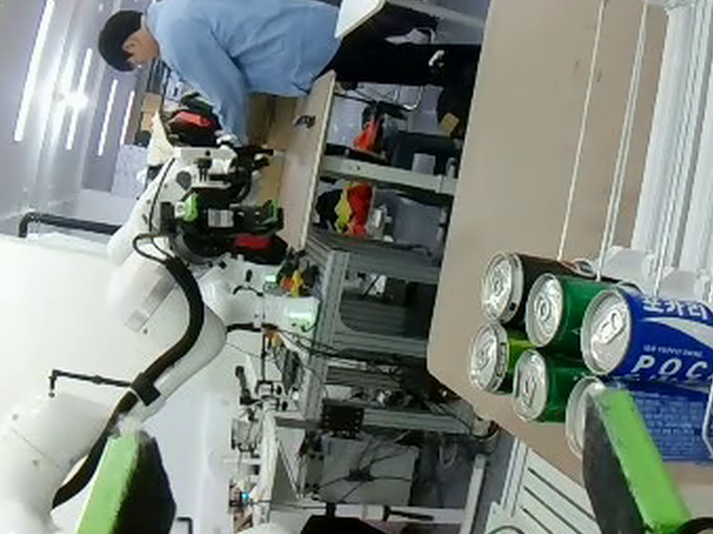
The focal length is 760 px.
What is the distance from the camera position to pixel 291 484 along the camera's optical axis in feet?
9.764

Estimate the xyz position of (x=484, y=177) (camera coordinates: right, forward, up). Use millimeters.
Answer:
(174, 1033, 122)

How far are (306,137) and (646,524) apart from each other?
2.357 m

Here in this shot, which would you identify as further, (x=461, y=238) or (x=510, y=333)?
(x=461, y=238)

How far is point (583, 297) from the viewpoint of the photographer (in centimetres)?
50.6

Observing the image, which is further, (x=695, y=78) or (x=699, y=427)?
(x=695, y=78)

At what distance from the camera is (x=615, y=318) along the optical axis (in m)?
0.438

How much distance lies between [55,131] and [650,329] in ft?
15.442

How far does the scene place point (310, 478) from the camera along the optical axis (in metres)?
3.303

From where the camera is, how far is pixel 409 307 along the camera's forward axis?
3.186 meters

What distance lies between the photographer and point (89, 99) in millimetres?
4927

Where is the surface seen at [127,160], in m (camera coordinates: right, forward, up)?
(-1.715, 5.514, 0.768)

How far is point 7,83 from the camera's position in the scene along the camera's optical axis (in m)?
3.749

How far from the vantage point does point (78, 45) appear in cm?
451.7

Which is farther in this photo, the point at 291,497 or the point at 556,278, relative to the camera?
the point at 291,497

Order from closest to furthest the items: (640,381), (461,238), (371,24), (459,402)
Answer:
(640,381) → (461,238) → (371,24) → (459,402)

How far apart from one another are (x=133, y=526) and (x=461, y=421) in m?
2.821

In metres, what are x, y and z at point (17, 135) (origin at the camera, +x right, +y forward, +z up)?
(-1.928, 4.022, 0.711)

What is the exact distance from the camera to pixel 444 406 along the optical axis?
2948 millimetres

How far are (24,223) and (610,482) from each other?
4339mm

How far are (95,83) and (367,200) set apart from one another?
2.402 metres

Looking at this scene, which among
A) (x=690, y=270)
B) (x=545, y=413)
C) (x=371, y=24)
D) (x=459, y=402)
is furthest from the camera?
(x=459, y=402)

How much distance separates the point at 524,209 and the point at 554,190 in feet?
0.225
